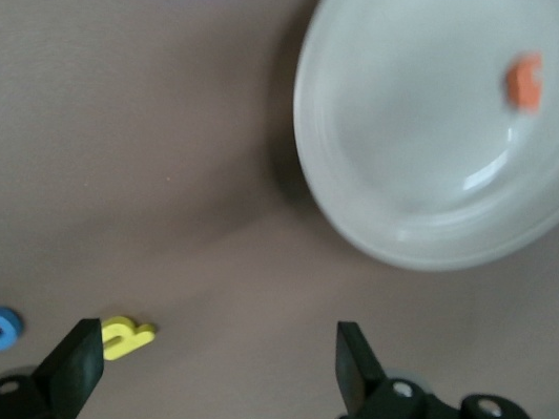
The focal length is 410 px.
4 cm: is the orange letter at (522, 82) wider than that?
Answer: No
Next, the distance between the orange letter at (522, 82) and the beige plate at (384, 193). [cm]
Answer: 9.8 cm
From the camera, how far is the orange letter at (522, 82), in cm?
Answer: 22.7 cm
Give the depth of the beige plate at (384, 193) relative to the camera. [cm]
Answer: 24.4 cm
